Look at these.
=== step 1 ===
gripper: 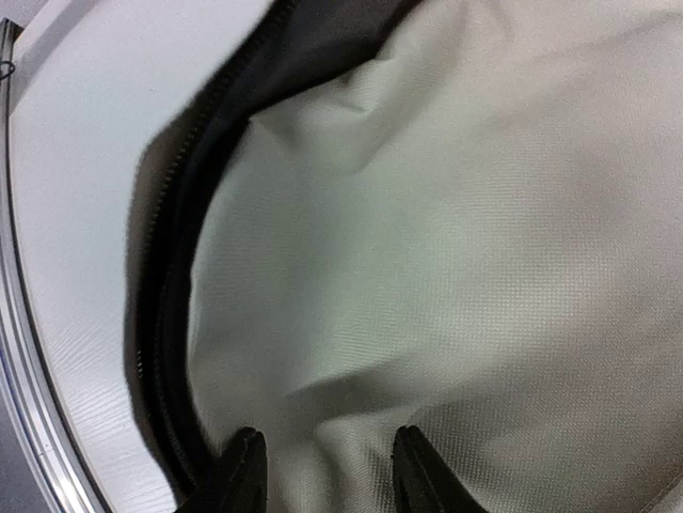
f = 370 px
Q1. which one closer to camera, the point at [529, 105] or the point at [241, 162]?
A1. the point at [529, 105]

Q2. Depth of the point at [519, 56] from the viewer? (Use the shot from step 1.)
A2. ~16.9 centimeters

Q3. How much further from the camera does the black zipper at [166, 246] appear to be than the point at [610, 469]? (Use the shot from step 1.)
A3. ~8.7 centimeters

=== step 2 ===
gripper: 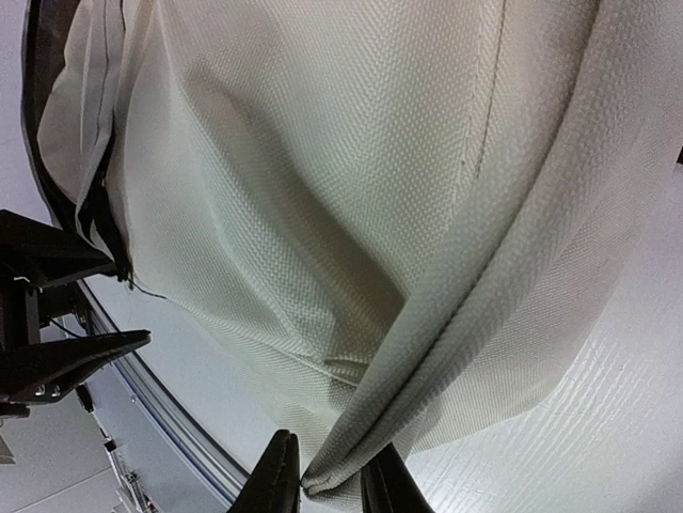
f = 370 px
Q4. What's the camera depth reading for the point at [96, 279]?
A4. ~51.1 centimeters

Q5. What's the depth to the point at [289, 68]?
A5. ~9.4 centimeters

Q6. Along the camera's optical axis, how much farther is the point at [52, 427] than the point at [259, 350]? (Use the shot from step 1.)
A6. ~4.1 centimeters

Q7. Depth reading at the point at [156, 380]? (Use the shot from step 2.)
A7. ~42.2 centimeters

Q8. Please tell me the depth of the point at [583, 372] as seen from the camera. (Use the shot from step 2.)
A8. ~13.2 centimeters

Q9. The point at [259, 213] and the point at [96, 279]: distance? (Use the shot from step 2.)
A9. ~55.0 centimeters

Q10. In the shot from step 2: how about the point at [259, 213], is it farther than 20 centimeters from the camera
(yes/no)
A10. no

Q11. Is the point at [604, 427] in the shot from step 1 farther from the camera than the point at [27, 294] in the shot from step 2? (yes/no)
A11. no

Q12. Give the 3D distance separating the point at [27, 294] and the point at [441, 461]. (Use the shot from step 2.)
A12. ~26.0 centimeters

